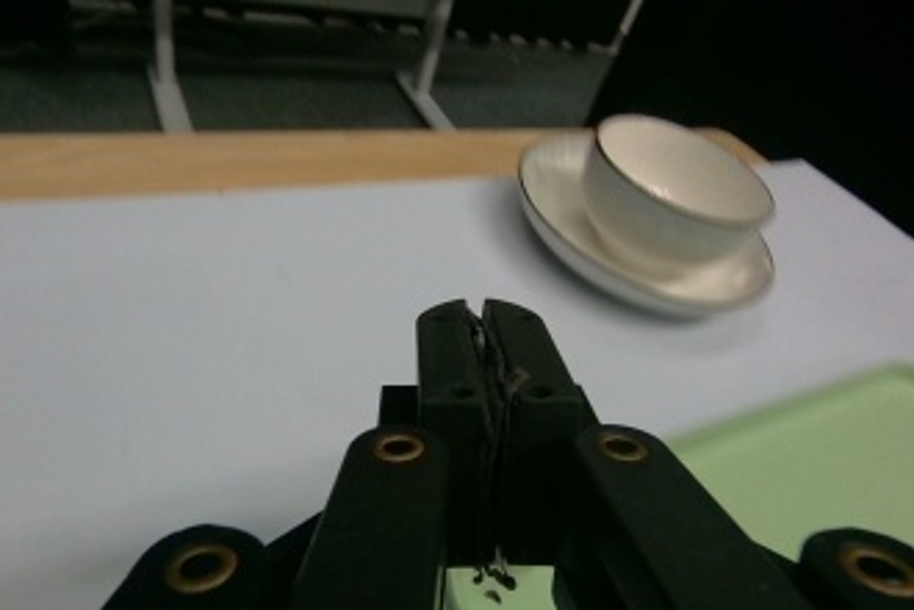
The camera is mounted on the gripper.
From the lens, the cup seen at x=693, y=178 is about 40.2 cm away.
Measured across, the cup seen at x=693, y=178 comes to 10.2 cm.
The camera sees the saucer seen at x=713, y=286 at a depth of 38.0 cm.
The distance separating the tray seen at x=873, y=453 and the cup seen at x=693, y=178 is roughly 19.7 cm.
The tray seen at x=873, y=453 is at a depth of 33.8 cm.
